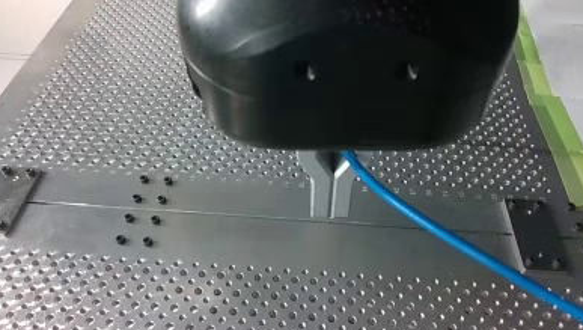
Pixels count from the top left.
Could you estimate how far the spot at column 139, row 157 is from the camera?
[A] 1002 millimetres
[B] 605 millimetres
[B] 605 millimetres
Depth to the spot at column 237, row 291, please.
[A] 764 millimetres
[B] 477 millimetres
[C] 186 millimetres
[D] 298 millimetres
[B] 477 millimetres
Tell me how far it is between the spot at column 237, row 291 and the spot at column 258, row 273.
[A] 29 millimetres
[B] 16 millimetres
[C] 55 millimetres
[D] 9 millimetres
[A] 29 millimetres
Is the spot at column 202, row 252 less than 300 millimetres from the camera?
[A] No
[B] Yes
[A] No
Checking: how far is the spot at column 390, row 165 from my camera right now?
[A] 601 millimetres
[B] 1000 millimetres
[A] 601 millimetres
